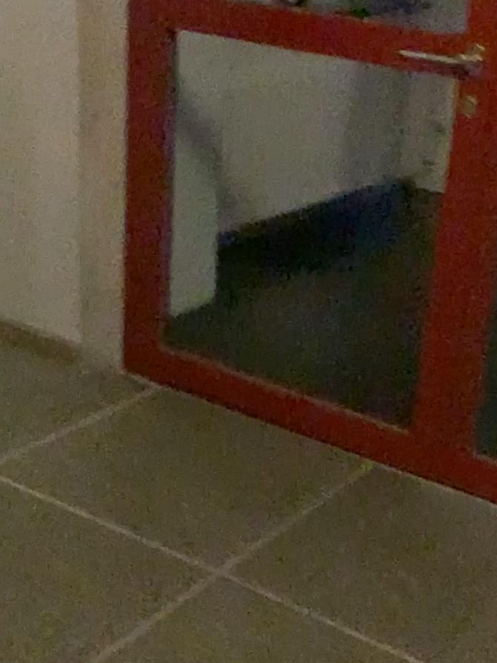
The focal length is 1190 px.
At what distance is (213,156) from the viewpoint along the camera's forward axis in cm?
424

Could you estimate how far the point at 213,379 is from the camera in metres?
3.34

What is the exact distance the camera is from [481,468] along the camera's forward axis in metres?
2.88

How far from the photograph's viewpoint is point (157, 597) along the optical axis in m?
2.47

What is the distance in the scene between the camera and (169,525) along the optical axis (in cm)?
274

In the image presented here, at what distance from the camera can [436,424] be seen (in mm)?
2865

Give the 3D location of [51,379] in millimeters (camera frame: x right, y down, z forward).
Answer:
(-564, 139, 3447)

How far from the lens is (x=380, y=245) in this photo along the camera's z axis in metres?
4.84

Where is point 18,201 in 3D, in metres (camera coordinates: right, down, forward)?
(-0.68, -0.38, 3.56)

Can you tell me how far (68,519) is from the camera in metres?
2.74

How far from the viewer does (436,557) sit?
2661 millimetres
